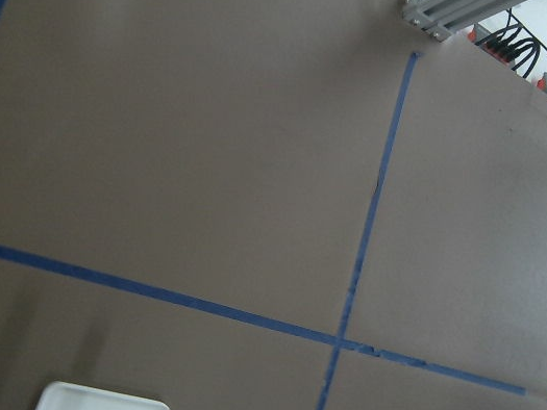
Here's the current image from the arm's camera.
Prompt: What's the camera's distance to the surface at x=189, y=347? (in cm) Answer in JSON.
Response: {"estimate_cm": 43.2}

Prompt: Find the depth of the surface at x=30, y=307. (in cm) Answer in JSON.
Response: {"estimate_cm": 37.3}

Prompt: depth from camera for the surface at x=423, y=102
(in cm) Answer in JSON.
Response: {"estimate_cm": 58.2}

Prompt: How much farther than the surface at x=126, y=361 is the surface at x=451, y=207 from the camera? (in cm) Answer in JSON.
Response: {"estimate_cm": 19.1}

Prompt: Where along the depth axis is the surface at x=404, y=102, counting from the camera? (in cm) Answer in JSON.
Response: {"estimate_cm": 56.8}

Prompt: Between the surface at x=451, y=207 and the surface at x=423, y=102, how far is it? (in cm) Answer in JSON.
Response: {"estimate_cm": 13.1}

